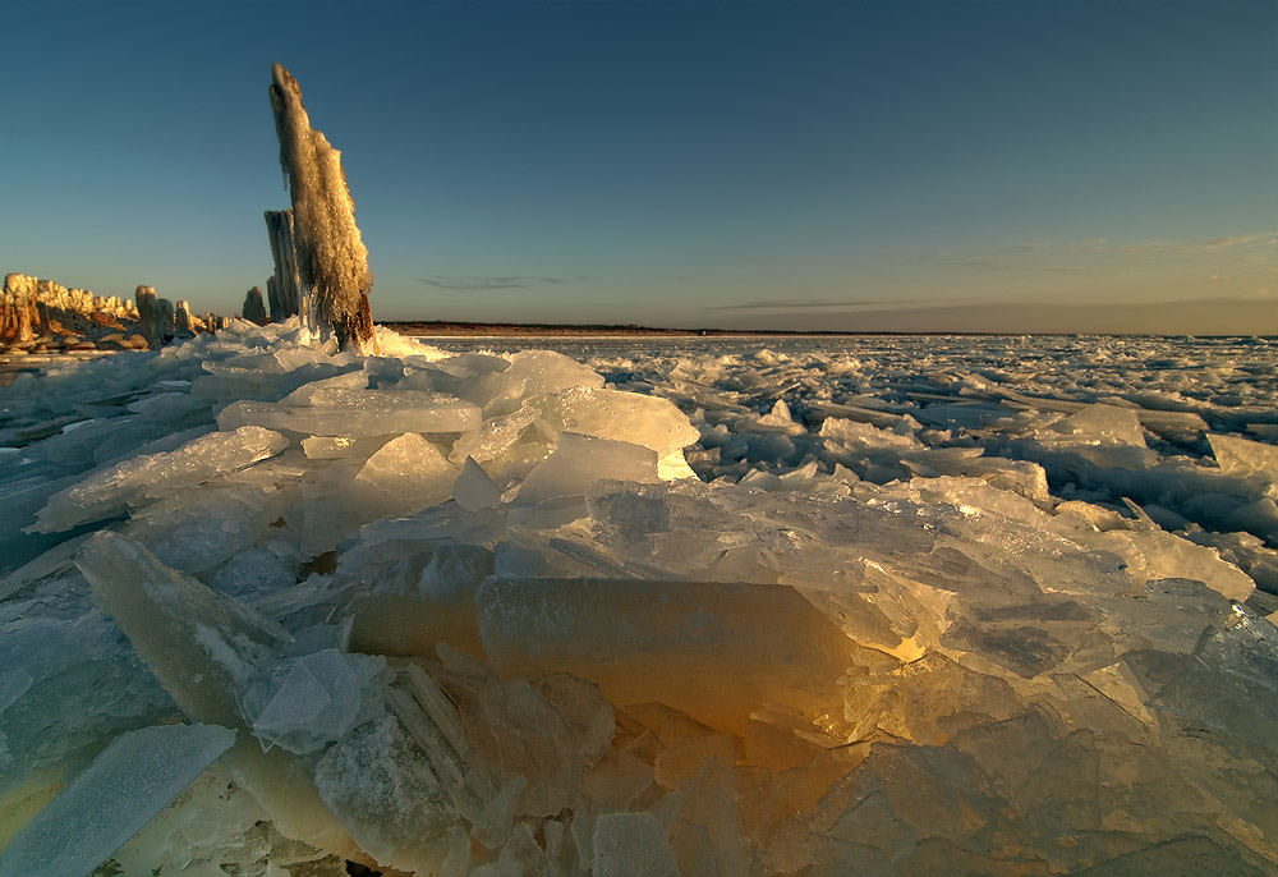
> Tell me how far it is between the ice-covered post at (x=323, y=223) and the ice chunk at (x=670, y=642). Use cm.
approximately 346.3 centimeters
> Which of the ice chunk at (x=670, y=642) or the ice-covered post at (x=323, y=223) is the shorter distance from the camera?
the ice chunk
> How much distance separates the camera from the ice shard at (x=207, y=669) in cm?
approximately 86.3 centimeters
